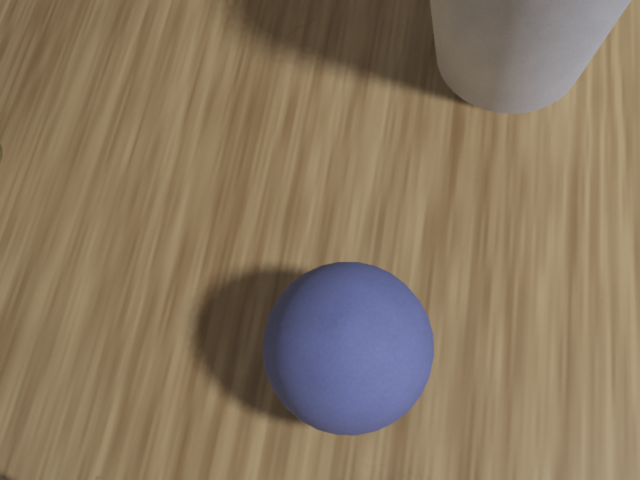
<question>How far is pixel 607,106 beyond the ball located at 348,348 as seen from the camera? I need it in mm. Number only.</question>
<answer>88</answer>
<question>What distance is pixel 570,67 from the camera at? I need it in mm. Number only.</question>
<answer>262</answer>
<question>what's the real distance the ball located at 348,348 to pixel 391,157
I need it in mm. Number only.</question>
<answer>112</answer>
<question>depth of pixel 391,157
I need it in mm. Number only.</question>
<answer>289</answer>
